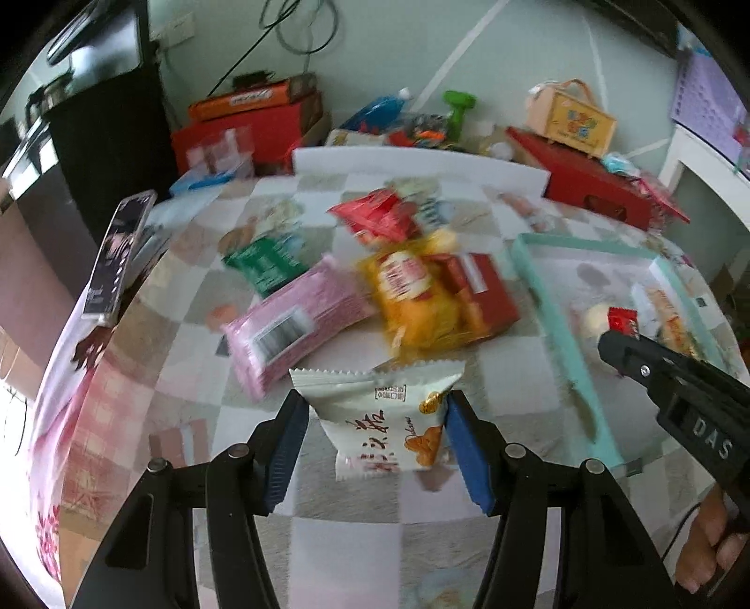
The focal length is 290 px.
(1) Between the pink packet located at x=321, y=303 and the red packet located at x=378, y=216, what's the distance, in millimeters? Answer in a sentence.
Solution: A string stretched from the pink packet located at x=321, y=303 to the red packet located at x=378, y=216 would measure 94 mm.
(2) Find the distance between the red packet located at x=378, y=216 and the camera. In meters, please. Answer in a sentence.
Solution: The z-distance from the camera to the red packet located at x=378, y=216 is 0.227 m.
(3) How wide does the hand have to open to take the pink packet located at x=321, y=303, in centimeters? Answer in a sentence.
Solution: Measured across, the pink packet located at x=321, y=303 comes to 4.7 cm.
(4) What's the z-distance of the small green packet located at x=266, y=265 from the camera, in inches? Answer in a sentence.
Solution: The distance between the lens and the small green packet located at x=266, y=265 is 8.8 in.
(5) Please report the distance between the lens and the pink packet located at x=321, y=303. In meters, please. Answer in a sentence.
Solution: The pink packet located at x=321, y=303 sits 0.186 m from the camera.
